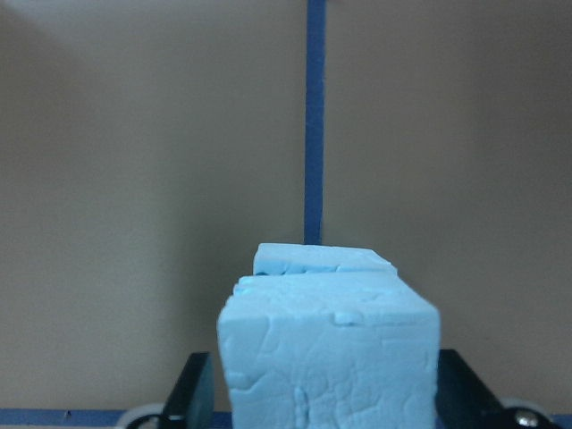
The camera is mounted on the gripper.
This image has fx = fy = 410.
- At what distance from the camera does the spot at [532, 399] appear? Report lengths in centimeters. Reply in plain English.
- From where the picture was taken, the spot at [532, 399] is about 22.9 centimeters away.
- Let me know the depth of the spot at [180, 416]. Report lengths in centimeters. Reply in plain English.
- The camera is separated from the spot at [180, 416] by 11.2 centimeters.
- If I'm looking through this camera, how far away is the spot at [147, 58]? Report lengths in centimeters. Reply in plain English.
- Seen from the camera, the spot at [147, 58] lies at a depth of 22.4 centimeters.
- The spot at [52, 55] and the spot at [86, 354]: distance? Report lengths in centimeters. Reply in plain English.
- The distance separating the spot at [52, 55] and the spot at [86, 354] is roughly 16.7 centimeters.
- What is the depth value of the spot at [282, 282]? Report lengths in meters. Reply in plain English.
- The spot at [282, 282] has a depth from the camera of 0.149 meters.
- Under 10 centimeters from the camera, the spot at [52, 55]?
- no
